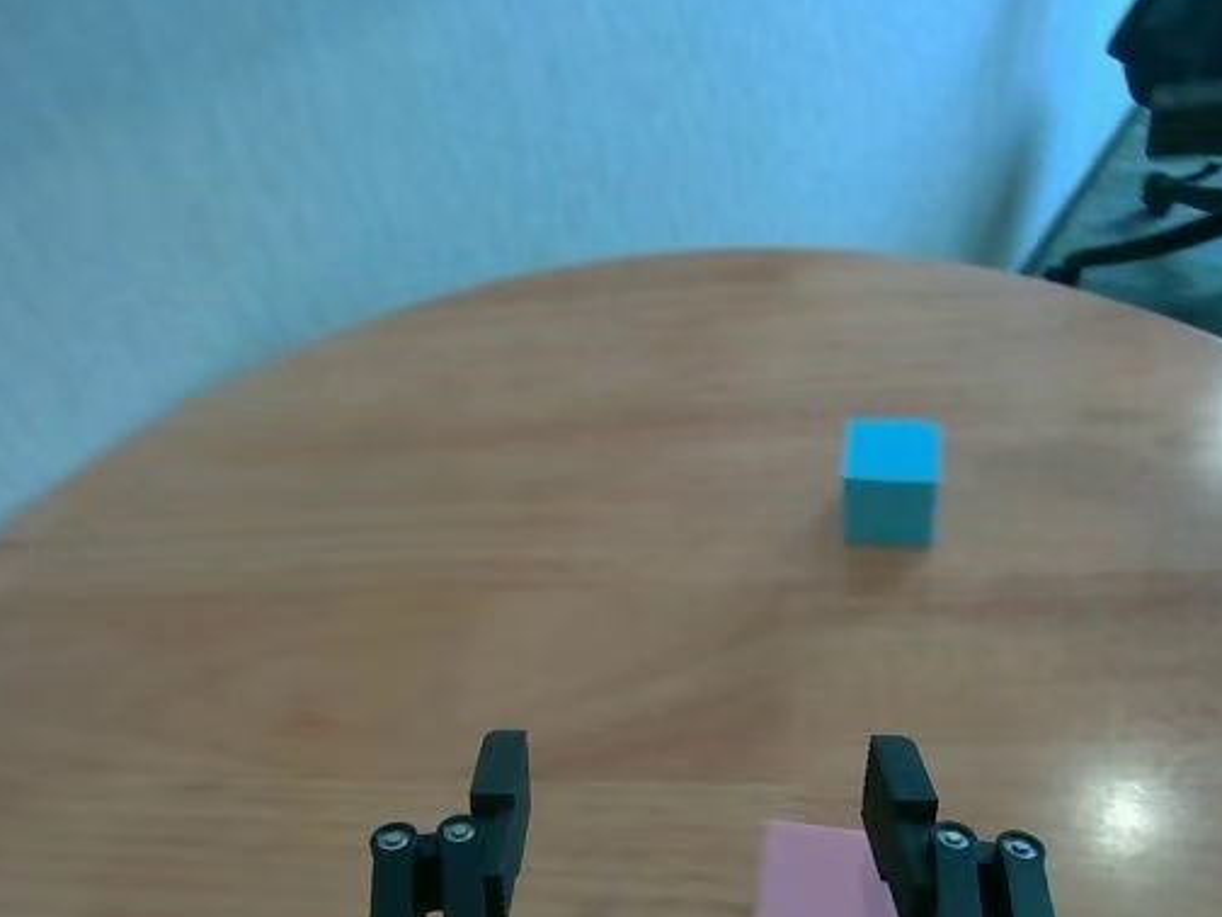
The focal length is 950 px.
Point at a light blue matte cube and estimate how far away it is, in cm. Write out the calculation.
Location: (888, 471)
Edges: (892, 418), (892, 544)
Apparent span = 544 - 418 = 126 px
Physical span ~ 4.2 cm
Depth = focal length * physical span / apparent span = 950 * 4.2 / 126 = 31.7 cm
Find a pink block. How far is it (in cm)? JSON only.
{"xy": [825, 903], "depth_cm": 20.7}
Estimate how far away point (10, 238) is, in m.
0.377
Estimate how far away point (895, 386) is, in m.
0.383
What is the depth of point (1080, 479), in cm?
33.0
